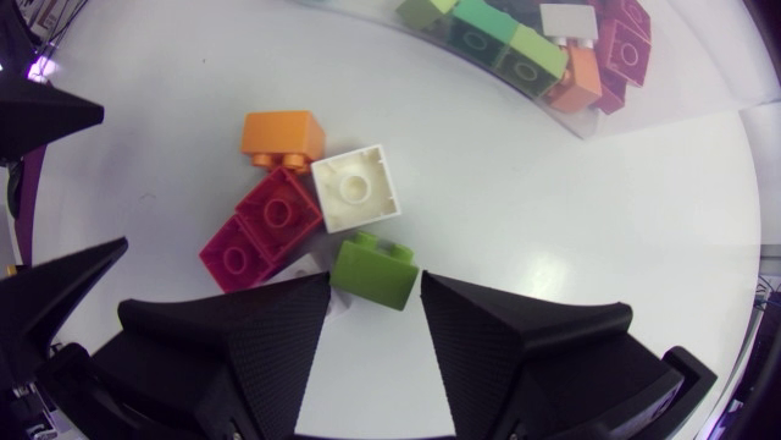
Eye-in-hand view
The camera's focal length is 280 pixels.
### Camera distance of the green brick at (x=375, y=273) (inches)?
4.7 in.

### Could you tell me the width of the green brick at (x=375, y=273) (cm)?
Best guess: 2.3 cm.

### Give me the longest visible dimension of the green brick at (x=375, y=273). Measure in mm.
Around 35 mm long.

